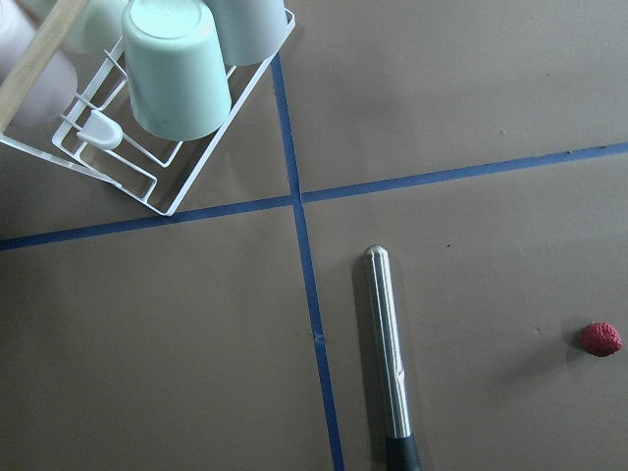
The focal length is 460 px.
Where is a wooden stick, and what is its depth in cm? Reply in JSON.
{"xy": [39, 53], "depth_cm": 27.5}
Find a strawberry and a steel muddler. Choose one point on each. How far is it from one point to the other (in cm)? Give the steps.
Strawberry: pixel (602, 338), depth ≈ 40.2 cm
Steel muddler: pixel (389, 343), depth ≈ 40.9 cm
Difference across the image ≈ 18.8 cm
Depth difference = 40.9 - 40.2 = 0.7 cm
Total distance = sqrt(difference across the image^2 + depth difference^2) = sqrt(18.8^2 + 0.7^2) = 18.8 cm
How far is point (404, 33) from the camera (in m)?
0.44
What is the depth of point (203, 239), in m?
0.43
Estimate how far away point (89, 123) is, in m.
0.28
